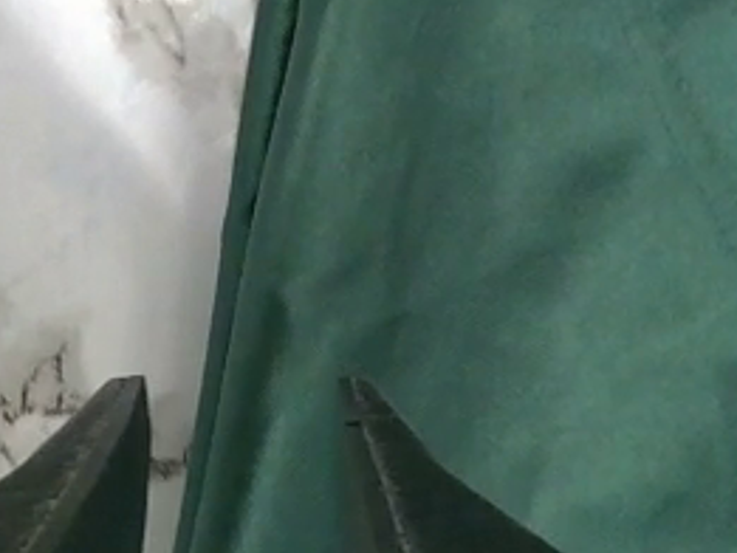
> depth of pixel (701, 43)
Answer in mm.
196 mm
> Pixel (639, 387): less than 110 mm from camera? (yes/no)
no
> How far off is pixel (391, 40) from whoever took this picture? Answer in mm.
170 mm
